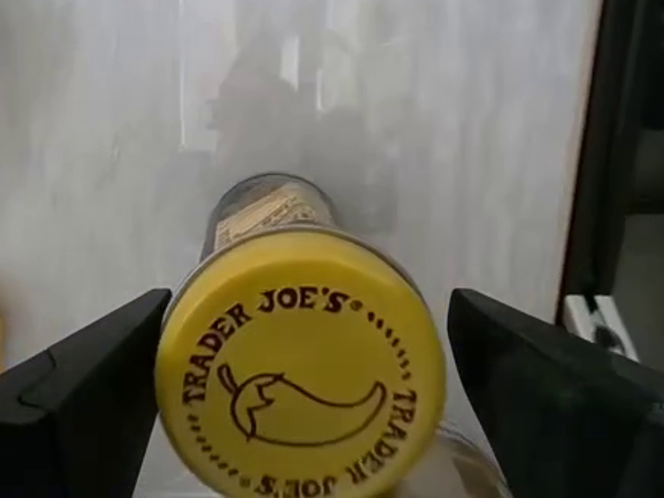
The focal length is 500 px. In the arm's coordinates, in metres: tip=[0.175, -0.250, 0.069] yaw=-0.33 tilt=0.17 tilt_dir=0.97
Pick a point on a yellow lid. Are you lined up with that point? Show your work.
Yellow lid: at (300, 361)
Going straight down, the gripper lands at: (316, 314)
Error right in the image ≈ -0.007 m
Error up in the image ≈ 0.005 m (measured in the arm's xy plane; from this camera angle, the point appears below the landing spot)
Image right, in the arm's axes = (cos(yaw), sin(yaw)) = (cos(-0.33), sin(-0.33)) = (0.946, -0.324)
Image up, in the arm's axes = (-sin(yaw), cos(yaw)) = (0.324, 0.946)
Move = error right · image right + error up · image up = -0.007 · (0.946, -0.324) + 0.005 · (0.324, 0.946) = (-0.005, 0.007) m
New position = tip + move = (0.175, -0.250) + (-0.005, 0.007) = (0.170, -0.243) m
Distance to move = √((-0.005)² + 0.007²) = 0.009 m
Lined up (within 0.02 m)? 0.009 < 0.02, so yes
